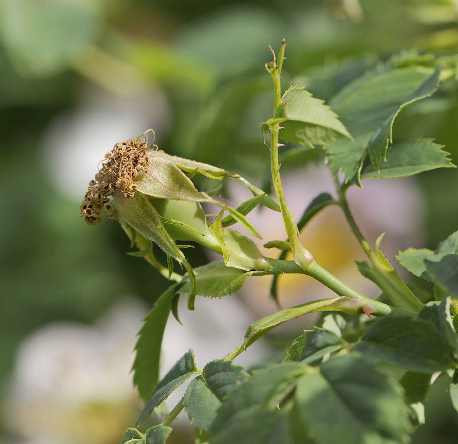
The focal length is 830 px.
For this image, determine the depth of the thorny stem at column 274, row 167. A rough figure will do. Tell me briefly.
Roughly 12 centimetres from the viewpoint.
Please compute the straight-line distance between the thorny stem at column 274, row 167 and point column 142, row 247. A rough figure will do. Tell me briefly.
It's about 3 centimetres.
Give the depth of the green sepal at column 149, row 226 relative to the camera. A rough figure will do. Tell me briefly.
12 centimetres or so.
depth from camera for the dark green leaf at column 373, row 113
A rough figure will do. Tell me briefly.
It's roughly 16 centimetres from the lens.
